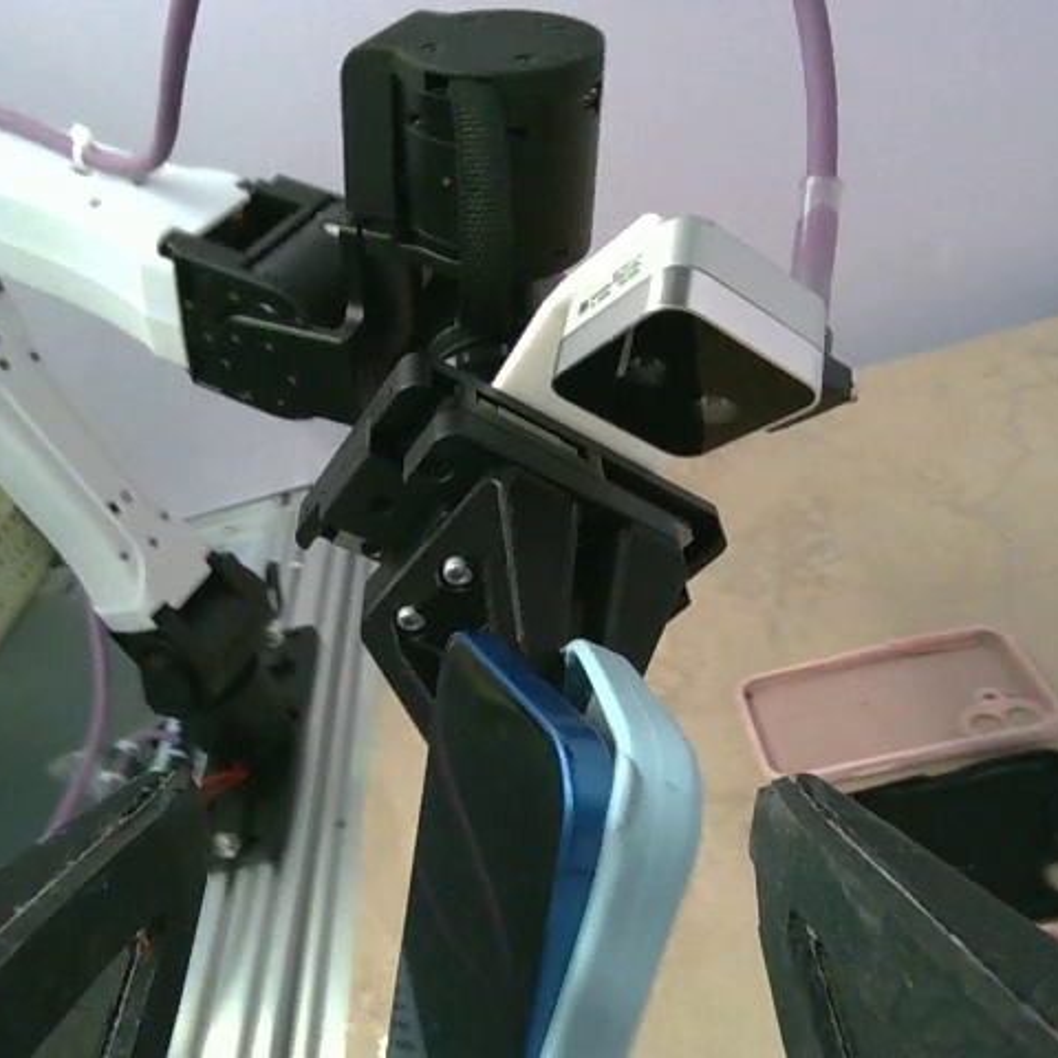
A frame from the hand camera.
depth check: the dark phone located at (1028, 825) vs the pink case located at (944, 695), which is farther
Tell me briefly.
Probably the pink case.
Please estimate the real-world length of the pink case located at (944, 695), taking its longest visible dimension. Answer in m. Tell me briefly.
0.157 m or so.
